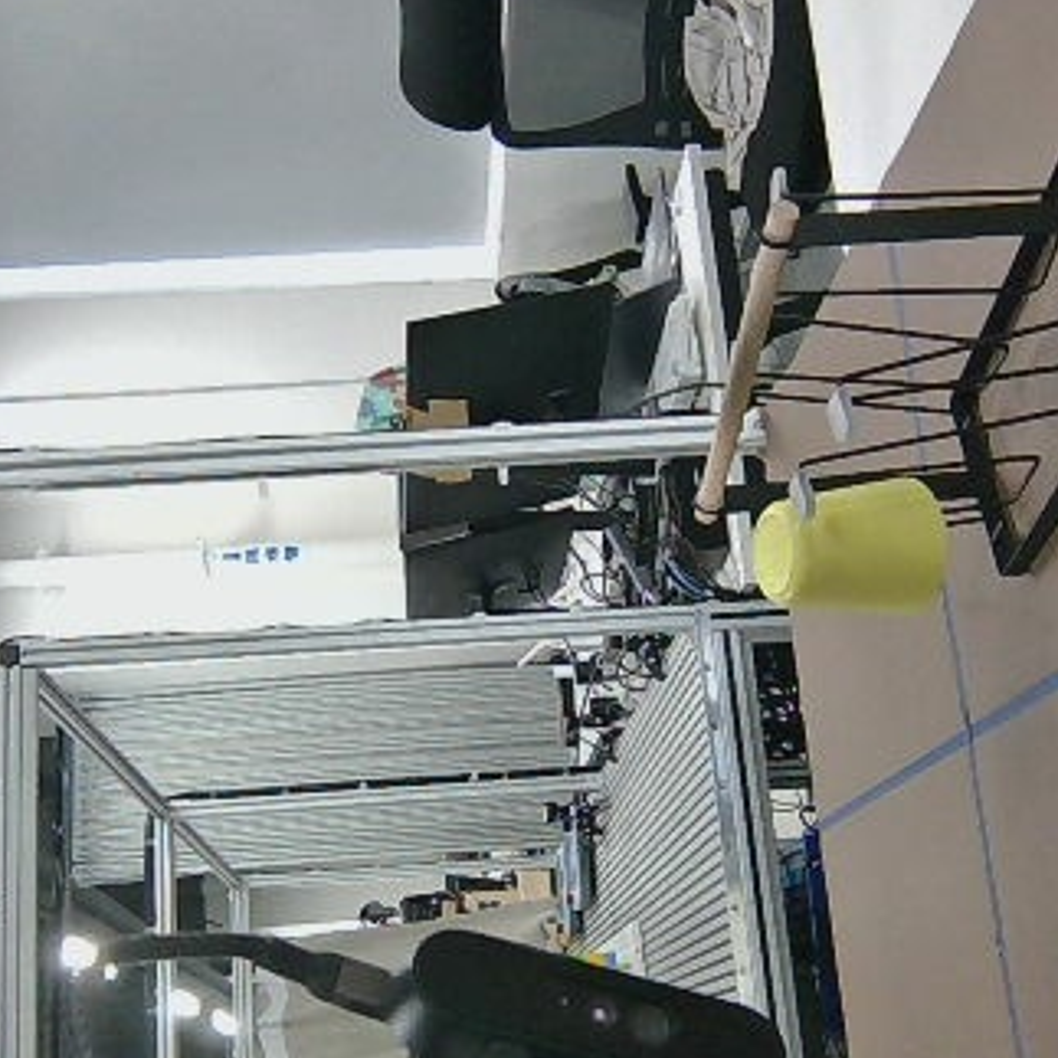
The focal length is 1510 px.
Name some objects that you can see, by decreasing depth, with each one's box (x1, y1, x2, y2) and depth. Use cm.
black computer monitor: [406, 282, 616, 426]; 228.3 cm
yellow cup: [753, 478, 950, 613]; 80.0 cm

